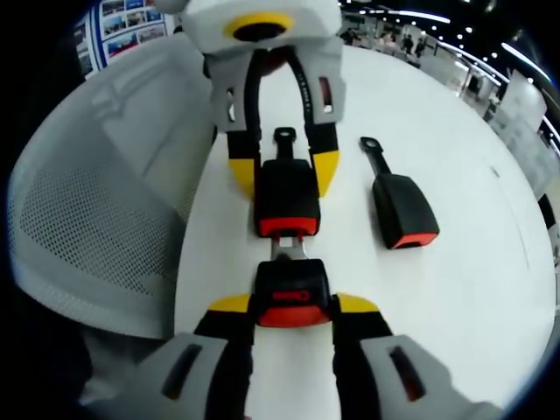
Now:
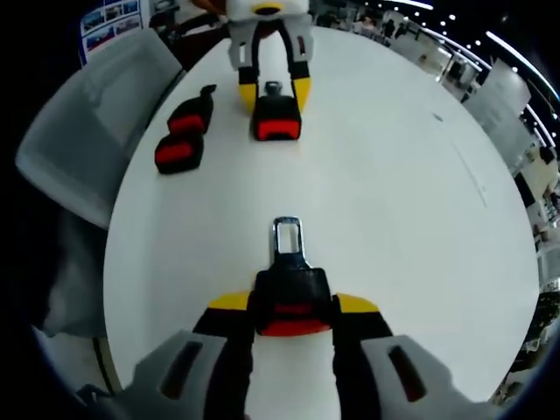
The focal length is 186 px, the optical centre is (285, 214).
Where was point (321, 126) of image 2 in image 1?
hidden
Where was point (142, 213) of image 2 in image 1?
hidden
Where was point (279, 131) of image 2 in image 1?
[413, 242]
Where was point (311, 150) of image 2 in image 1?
[432, 257]
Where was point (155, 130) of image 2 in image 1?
[216, 196]
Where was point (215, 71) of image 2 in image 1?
[278, 101]
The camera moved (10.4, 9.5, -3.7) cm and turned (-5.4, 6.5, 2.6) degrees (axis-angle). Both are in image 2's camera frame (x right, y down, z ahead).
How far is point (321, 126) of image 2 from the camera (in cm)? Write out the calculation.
Match in image 1: hidden, so can't triangulate
Depth ≈ 21.8 cm
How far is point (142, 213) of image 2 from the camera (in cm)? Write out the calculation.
Match in image 1: hidden, so can't triangulate
Depth ≈ 15.2 cm
